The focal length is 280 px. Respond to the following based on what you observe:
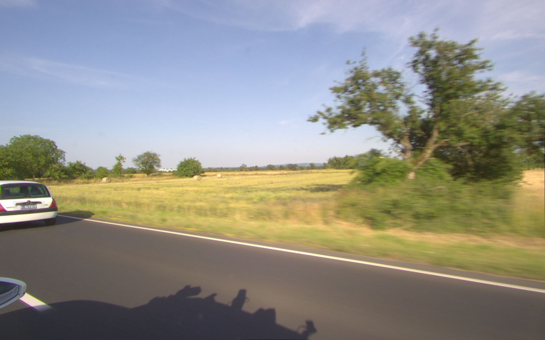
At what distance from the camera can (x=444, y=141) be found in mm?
16369

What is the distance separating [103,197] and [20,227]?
409 inches

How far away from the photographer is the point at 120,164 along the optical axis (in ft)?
249

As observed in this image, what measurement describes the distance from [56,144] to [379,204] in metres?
83.3

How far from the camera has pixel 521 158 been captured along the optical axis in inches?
689

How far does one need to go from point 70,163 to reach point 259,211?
237 ft

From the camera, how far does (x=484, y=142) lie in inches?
573

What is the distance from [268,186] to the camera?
100ft

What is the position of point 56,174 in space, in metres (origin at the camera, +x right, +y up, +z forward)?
(-44.55, 0.21, 57.52)

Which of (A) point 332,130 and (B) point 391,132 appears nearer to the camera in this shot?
(B) point 391,132

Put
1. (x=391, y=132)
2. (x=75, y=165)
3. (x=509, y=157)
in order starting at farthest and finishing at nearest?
(x=75, y=165), (x=509, y=157), (x=391, y=132)

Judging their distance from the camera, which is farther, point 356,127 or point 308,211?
point 356,127

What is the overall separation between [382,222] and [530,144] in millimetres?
12239

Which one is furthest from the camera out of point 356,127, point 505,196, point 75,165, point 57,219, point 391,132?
point 75,165

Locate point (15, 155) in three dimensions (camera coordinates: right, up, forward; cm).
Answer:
(-5075, 366, 5499)

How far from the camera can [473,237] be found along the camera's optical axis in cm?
774

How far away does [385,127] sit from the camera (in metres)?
13.9

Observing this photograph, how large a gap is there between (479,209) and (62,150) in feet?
275

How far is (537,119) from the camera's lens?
14.9 meters

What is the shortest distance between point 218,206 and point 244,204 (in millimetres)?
2046

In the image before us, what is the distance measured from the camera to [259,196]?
17.5 metres

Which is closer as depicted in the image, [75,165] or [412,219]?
[412,219]

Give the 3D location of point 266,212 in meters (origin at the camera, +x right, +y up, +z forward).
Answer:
(-0.27, -1.51, 11.61)
